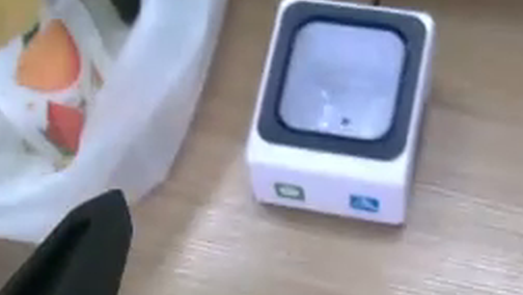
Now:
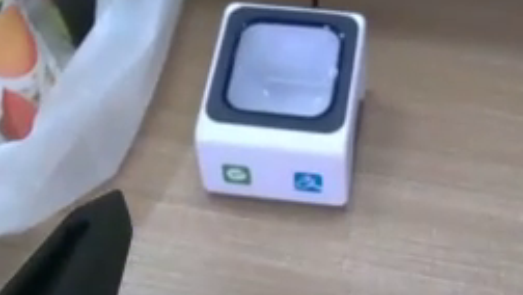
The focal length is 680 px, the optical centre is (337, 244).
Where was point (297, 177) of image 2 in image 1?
[353, 199]
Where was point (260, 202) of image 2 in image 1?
[314, 215]
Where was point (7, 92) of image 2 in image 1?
[52, 104]
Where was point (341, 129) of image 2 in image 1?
[400, 156]
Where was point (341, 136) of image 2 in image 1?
[400, 163]
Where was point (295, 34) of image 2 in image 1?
[356, 37]
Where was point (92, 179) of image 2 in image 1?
[142, 185]
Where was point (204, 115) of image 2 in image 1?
[255, 132]
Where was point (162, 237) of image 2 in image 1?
[210, 249]
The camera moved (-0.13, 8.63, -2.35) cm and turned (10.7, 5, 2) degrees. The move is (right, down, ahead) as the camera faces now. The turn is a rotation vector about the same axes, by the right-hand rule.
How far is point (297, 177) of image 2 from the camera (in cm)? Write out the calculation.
Same point in image 1: (353, 199)
Lens distortion: small
With the camera's turn undone = (353, 199) rotated by (-10.7, -5, -2) degrees = (294, 327)
Disparity in y = 327 − 177 = 150 px
Pixels from centre = 327 − 244 = 83 px
Depth = (focal length × move down − pixels from centre × move ahead) / disparity = (680 × 8.63 − 83 × (-2.35)) / 150 = (5868.4 − (-195.05)) / 150 = 6063.45 / 150 = 40.4 cm
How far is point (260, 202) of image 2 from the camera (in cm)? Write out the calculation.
Same point in image 1: (314, 215)
Lens distortion: small
With the camera's turn undone = (314, 215) rotated by (-10.7, -5, -2) degrees = (255, 345)
Disparity in y = 345 − 202 = 143 px
Pixels from centre = 345 − 244 = 101 px
Depth = (focal length × move down − pixels from centre × move ahead) / disparity = (680 × 8.63 − 101 × (-2.35)) / 143 = (5868.4 − (-237.35)) / 143 = 6105.75 / 143 = 42.7 cm
